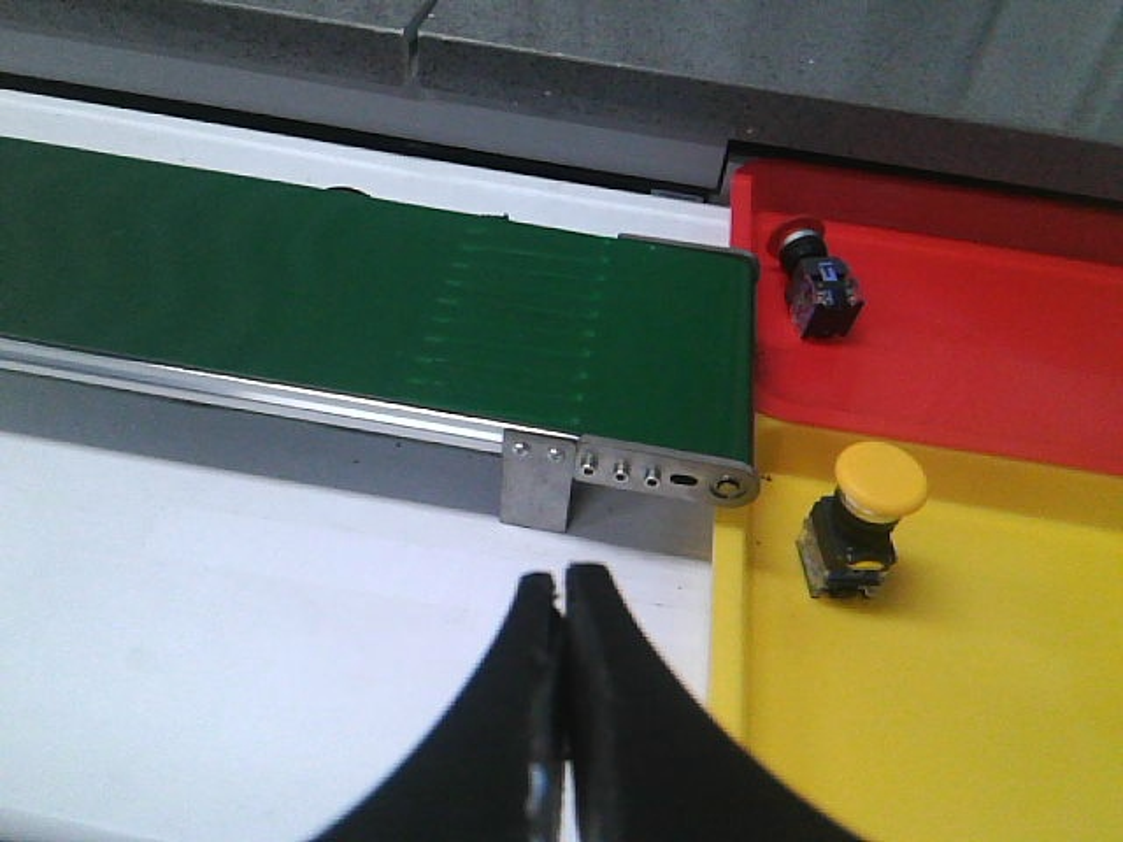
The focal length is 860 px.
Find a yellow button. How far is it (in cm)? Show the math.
Location: (883, 483)
Edges: (837, 482), (925, 482)
Span in pixels = 925 − 837 = 88 px
Actual span ≈ 3.5 cm
Depth = focal length × actual span ÷ span in pixels = 860 × 3.5 ÷ 88 = 34.2 cm
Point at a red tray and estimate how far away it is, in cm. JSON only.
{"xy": [985, 342], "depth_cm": 53.8}
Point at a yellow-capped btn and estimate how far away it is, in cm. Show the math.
Location: (844, 544)
Edges: (824, 591), (896, 448)
Span in pixels = √((896 − 824)² + (591 − 448)²) = 160 px
Actual span ≈ 7.4 cm
Depth = focal length × actual span ÷ span in pixels = 860 × 7.4 ÷ 160 = 39.8 cm
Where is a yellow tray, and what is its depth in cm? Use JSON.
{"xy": [941, 709], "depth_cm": 37.2}
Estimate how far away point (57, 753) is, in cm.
33.9
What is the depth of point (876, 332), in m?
0.537
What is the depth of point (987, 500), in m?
0.444
